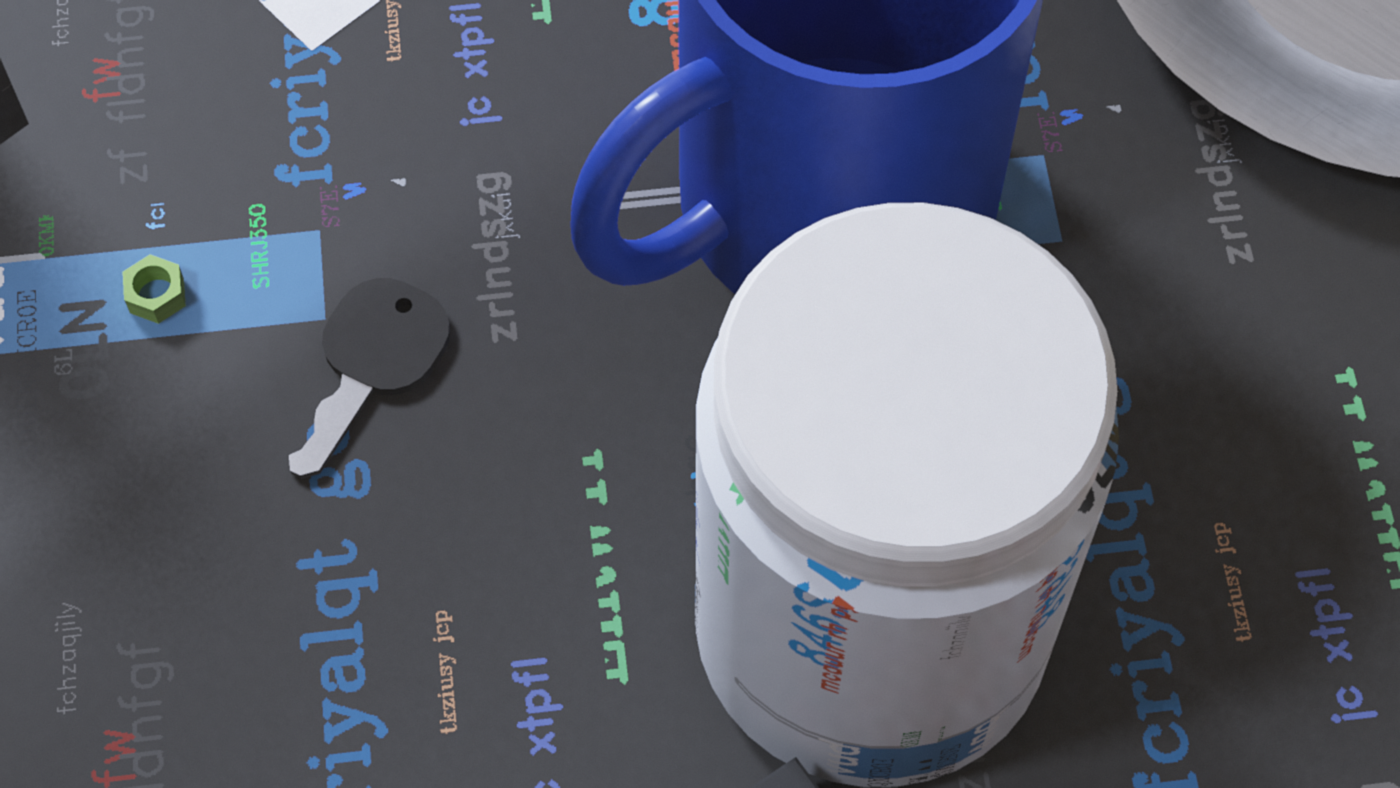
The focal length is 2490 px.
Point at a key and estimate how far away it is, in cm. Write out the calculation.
Pixel: (372, 358)
Opposite edges: (294, 474), (417, 289)
Size in the image = sqrt((417 - 294)**2 + (474 - 289)**2) = 222 px
Real size ~ 5.2 cm
Depth = focal length * real size / size in the image = 2490 * 5.2 / 222 = 58.3 cm
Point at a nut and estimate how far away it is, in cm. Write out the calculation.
Pixel: (149, 274)
Opposite edges: (151, 255), (156, 322)
Size in the image = sqrt((156 - 151)**2 + (322 - 255)**2) = 67 px
Real size ~ 1.6 cm
Depth = focal length * real size / size in the image = 2490 * 1.6 / 67 = 59.5 cm
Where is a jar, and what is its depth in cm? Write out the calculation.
Pixel: (896, 488)
Opposite edges: (696, 495), (1107, 495)
Size in the image = 1107 - 696 = 411 px
Real size ~ 7.3 cm
Depth = focal length * real size / size in the image = 2490 * 7.3 / 411 = 44.2 cm
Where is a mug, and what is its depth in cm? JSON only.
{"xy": [809, 125], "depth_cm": 49.8}
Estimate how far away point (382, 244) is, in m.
0.581
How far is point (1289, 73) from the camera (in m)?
0.591
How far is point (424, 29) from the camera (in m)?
0.608
